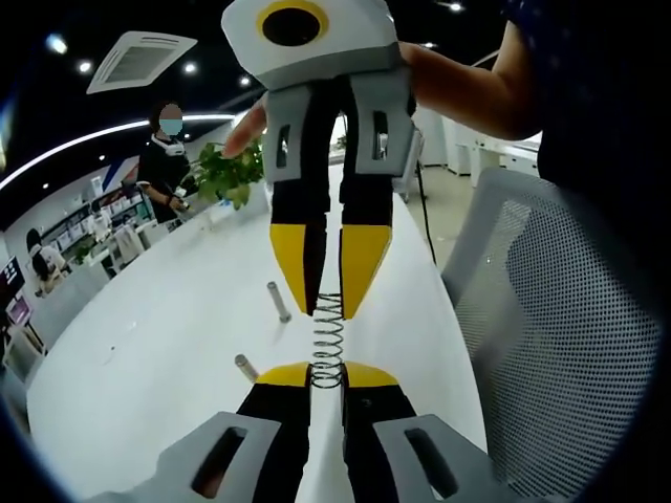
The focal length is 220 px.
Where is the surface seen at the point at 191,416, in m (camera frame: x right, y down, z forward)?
(-0.153, 0.169, 0.157)

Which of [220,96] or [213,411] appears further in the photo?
[220,96]

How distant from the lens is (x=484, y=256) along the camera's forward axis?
0.747 feet

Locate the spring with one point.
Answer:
[327,337]

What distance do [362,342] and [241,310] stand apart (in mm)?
190

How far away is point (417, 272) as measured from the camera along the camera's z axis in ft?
1.024

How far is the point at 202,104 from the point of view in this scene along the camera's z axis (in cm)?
318.5

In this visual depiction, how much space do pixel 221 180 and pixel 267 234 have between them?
10.50 inches

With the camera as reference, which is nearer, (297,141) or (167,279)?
(297,141)

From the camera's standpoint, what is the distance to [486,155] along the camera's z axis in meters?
2.826

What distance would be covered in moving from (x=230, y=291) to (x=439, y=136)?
5694 millimetres

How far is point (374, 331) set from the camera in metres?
0.236

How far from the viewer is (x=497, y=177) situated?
0.644 feet

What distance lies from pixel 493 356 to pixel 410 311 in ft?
0.392

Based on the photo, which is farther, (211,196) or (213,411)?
(211,196)

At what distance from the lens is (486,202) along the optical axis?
21.6 centimetres

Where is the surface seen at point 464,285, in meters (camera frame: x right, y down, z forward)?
(0.177, 0.035, 0.261)

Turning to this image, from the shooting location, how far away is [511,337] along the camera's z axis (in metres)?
0.165
